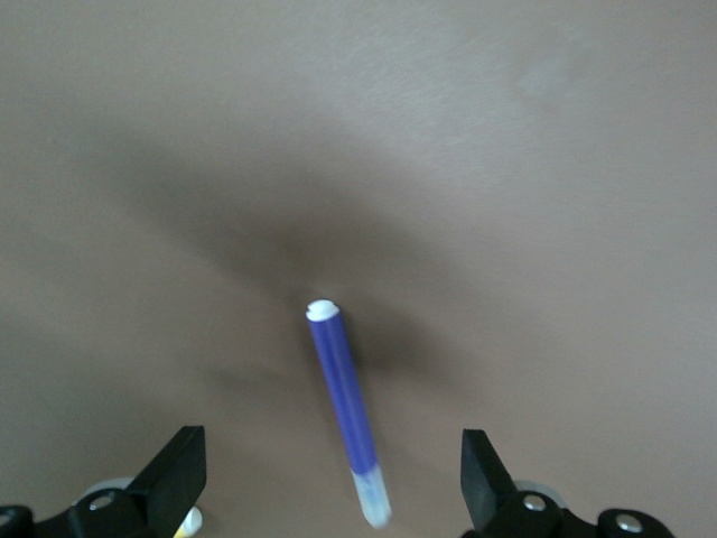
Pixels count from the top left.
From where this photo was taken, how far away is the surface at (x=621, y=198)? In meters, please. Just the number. 0.199
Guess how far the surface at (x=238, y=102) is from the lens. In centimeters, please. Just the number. 18.9
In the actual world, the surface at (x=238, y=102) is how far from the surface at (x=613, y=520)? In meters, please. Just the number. 0.194
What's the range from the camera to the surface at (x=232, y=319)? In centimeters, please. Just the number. 21.9
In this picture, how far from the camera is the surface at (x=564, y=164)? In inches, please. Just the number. 7.7
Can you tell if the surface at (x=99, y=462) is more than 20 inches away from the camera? no
